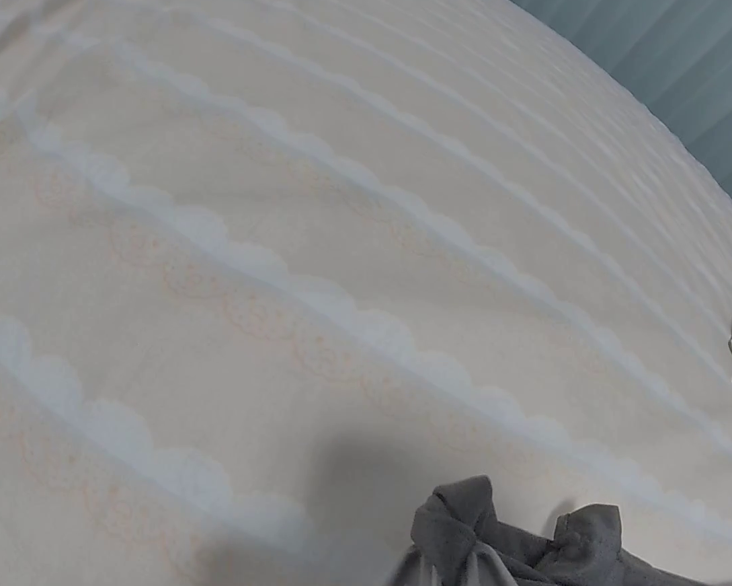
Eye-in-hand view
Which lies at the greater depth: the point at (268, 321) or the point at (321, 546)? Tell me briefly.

The point at (268, 321), it's more distant.

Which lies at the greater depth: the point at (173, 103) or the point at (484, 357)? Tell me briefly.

The point at (173, 103), it's more distant.

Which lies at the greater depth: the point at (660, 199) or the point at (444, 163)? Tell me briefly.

The point at (660, 199), it's more distant.

